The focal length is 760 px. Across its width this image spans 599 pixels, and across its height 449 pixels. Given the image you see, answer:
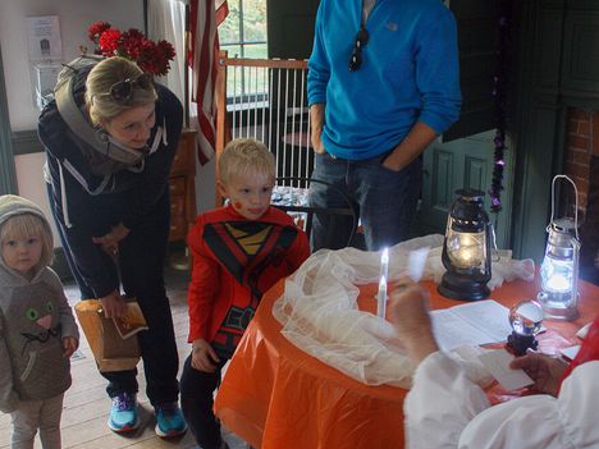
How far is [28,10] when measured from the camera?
3.46 metres

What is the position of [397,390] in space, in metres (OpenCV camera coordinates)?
(0.18, 0.31, 1.40)

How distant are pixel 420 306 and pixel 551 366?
0.35 meters

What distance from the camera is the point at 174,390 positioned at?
2518 mm

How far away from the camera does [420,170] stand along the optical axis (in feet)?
8.73

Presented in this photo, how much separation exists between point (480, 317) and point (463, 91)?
1.81m

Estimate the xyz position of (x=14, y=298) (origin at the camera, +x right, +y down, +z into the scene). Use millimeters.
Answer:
(-759, 198, 2031)

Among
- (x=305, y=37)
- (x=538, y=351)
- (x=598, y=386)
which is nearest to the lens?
(x=598, y=386)

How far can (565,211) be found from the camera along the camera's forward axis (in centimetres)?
346

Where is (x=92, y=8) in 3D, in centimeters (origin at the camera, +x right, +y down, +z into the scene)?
(-98, -102, 362)

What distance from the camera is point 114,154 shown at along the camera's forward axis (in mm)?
2065

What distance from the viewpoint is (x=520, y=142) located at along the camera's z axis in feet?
11.7

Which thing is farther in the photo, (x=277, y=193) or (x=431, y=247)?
(x=277, y=193)

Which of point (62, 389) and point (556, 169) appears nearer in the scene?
point (62, 389)

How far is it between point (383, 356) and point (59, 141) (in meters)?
1.11

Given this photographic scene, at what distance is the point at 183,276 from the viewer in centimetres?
384

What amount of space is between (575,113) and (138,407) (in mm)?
2220

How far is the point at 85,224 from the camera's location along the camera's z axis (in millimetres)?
2179

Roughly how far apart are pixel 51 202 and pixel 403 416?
51.2 inches

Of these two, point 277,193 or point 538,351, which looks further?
point 277,193

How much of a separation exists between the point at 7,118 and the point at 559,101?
2495mm

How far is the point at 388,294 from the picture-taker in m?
1.80

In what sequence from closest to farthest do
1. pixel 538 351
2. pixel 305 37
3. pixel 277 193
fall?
1. pixel 538 351
2. pixel 277 193
3. pixel 305 37
